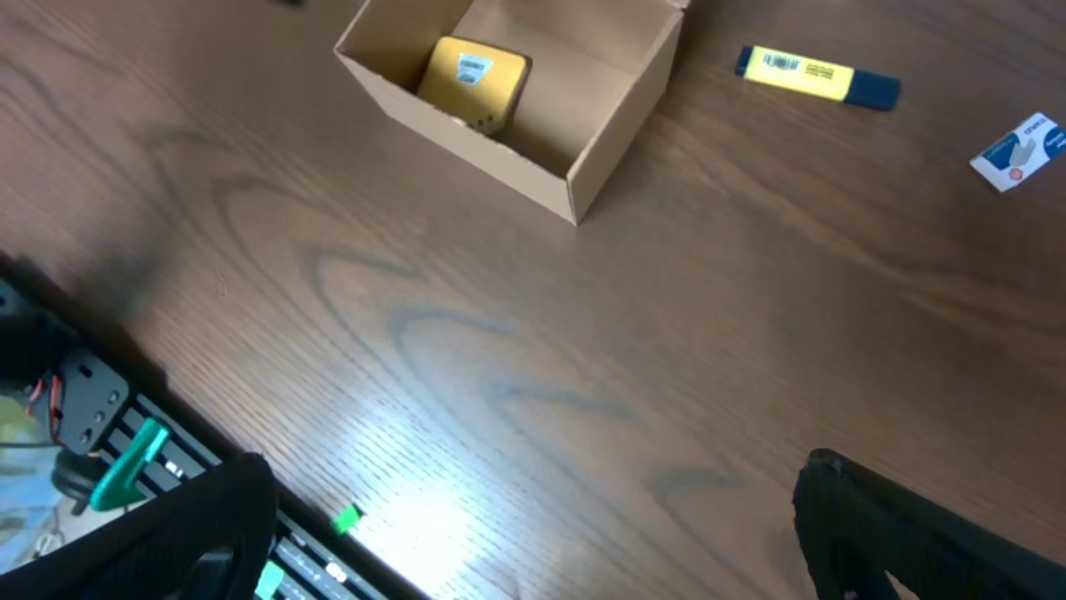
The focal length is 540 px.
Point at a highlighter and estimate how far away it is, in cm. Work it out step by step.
Position in the image: (783, 69)
Endpoints: (739, 60), (897, 96)
Size in the image = √((897 − 739)² + (96 − 60)²) = 162 px
True size ≈ 11.5 cm
Depth = focal length × true size ÷ size in the image = 540 × 11.5 ÷ 162 = 38.3 cm
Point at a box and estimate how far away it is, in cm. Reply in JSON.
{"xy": [597, 44], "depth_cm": 42.2}
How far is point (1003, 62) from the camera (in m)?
0.401
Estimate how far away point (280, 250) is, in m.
0.460
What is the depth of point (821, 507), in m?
0.086
